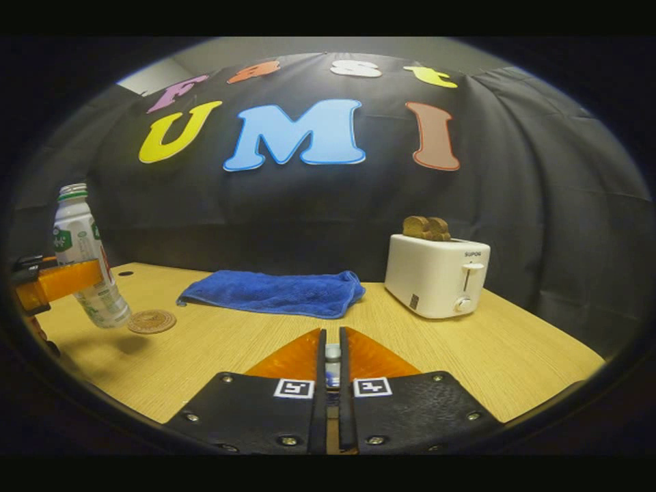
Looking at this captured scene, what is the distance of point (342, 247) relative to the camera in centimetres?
55.0

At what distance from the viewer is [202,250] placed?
0.56 meters

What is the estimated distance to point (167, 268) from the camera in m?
0.60

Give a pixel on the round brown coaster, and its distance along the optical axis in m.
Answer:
[151,321], 0.250 m

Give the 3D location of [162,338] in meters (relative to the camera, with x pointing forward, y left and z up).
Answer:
(0.216, 0.224, -0.137)

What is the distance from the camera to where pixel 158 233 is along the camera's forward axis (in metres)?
0.56

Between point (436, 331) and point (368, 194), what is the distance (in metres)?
0.37

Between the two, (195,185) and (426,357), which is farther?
(195,185)

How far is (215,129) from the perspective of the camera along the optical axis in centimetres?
51.3

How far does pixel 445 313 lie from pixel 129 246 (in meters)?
0.96

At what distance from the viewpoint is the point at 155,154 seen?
1.686 feet

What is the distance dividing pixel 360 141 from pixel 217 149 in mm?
378

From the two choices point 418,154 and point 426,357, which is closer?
point 426,357

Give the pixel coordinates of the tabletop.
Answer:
(495,363)

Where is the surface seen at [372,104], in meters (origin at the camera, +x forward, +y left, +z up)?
(0.500, -0.131, 0.449)

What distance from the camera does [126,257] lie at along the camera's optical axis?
581 mm

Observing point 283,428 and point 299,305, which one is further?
point 299,305

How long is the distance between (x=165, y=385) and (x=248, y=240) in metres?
0.45

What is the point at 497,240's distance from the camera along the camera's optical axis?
0.51m
